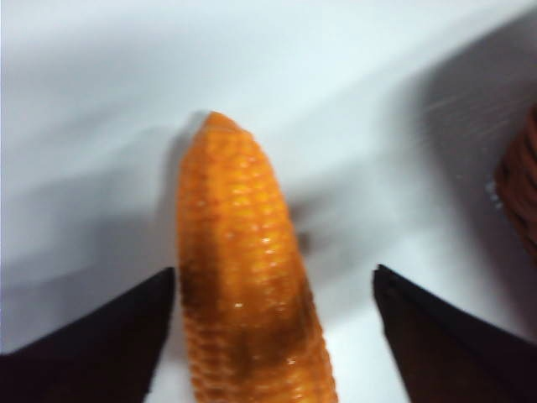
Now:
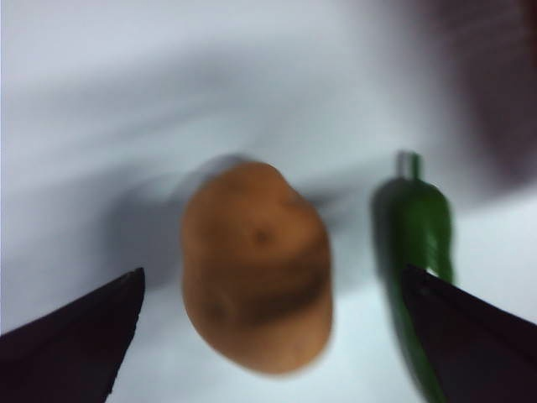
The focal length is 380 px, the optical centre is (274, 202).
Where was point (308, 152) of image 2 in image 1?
out of view
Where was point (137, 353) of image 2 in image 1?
on the gripper
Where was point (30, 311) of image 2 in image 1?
out of view
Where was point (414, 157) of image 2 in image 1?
out of view
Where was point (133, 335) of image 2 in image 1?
on the gripper
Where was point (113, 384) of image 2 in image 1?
on the gripper
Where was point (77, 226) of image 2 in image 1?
out of view
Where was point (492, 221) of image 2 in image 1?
out of view
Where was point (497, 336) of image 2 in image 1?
on the gripper
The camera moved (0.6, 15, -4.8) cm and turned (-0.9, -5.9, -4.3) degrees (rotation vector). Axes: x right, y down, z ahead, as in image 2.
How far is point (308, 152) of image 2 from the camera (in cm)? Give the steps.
Same point in image 1: out of view, so can't triangulate
Estimated depth ≈ 22.1 cm
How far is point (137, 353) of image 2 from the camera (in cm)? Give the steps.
Same point in image 1: it moves with the camera, so can't triangulate
Estimated depth ≈ 9.3 cm
